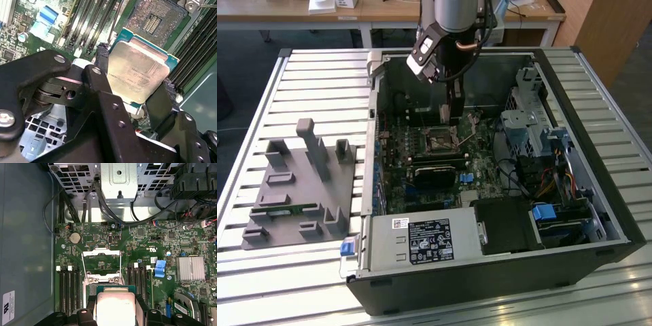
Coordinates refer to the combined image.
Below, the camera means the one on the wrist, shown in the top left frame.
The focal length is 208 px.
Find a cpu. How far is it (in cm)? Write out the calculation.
Location: (140, 66)
Edges: (108, 58), (157, 87)
Span in the image = √((157 - 108)² + (87 - 58)²) = 57 px
Actual span ≈ 4.1 cm
Distance from the camera = focal length × actual span / span in the image = 208 × 4.1 / 57 = 15.0 cm
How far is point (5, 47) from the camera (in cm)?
24.2
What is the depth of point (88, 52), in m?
0.237
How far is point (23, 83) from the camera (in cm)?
7.9
